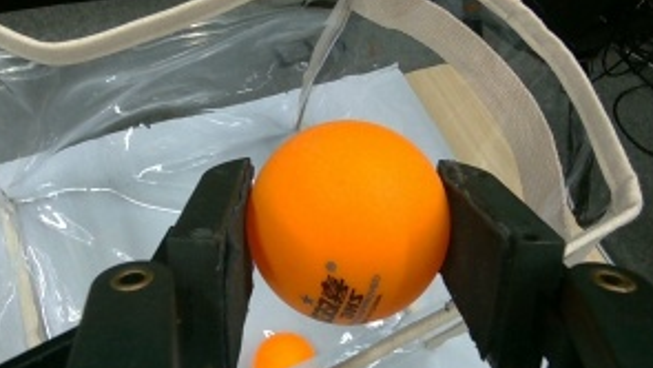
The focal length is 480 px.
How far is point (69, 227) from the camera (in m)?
0.340
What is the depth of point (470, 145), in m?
0.454
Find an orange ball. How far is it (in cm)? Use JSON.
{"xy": [284, 351], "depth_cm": 29.5}
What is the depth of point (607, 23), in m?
1.442
